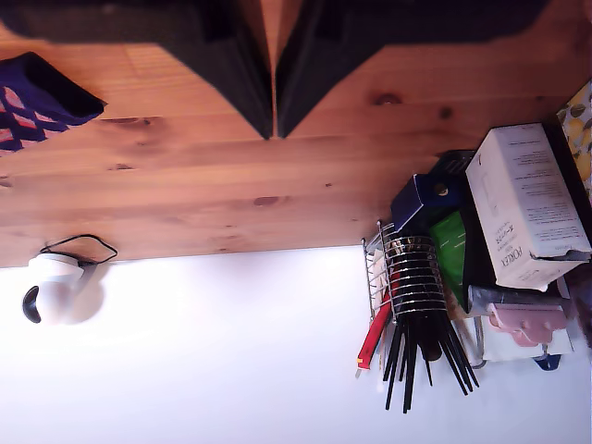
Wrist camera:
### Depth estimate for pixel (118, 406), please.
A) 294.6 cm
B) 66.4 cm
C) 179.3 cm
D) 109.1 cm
B) 66.4 cm

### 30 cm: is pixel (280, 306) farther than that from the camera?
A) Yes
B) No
A) Yes

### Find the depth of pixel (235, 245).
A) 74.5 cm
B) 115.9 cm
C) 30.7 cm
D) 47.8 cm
A) 74.5 cm

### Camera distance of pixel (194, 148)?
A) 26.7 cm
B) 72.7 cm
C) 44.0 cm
C) 44.0 cm

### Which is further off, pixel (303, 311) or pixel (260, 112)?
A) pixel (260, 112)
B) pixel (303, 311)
B) pixel (303, 311)

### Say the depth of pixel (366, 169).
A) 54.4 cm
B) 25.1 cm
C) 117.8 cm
A) 54.4 cm

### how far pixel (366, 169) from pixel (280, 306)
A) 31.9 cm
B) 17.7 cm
A) 31.9 cm

